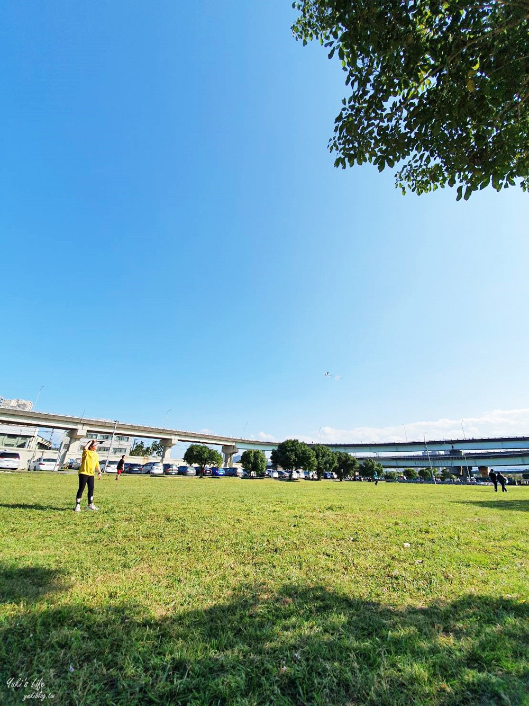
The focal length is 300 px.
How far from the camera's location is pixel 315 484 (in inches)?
1642

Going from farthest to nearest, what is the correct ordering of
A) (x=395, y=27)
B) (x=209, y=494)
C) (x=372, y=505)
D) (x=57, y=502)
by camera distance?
1. (x=209, y=494)
2. (x=372, y=505)
3. (x=57, y=502)
4. (x=395, y=27)

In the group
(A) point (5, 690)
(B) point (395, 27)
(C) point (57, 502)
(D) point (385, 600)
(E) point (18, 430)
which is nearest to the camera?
(A) point (5, 690)

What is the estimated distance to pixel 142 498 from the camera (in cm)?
1174

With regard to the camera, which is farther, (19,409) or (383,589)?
(19,409)

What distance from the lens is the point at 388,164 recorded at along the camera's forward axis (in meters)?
5.49

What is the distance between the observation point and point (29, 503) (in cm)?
917

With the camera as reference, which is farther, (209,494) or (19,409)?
(19,409)

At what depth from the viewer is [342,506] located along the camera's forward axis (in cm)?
1130

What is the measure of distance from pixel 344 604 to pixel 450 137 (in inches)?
285

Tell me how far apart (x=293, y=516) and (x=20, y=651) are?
6980mm

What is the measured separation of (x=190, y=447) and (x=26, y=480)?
30.6m

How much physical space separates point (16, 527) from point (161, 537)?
3.11m

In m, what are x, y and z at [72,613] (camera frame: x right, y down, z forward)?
(-1.95, 2.64, 3.07)

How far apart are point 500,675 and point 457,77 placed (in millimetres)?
7519

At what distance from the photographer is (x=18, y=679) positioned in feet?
7.27

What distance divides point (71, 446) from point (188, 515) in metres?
62.2

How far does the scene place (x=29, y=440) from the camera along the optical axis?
76625 millimetres

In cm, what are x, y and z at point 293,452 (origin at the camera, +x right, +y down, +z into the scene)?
(500, 1726, 5253)

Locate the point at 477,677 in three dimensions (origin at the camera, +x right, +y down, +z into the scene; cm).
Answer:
(164, 250, 234)

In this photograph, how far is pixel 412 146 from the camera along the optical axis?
18.2 feet

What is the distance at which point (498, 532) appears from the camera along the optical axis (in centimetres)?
709

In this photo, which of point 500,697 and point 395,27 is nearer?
point 500,697
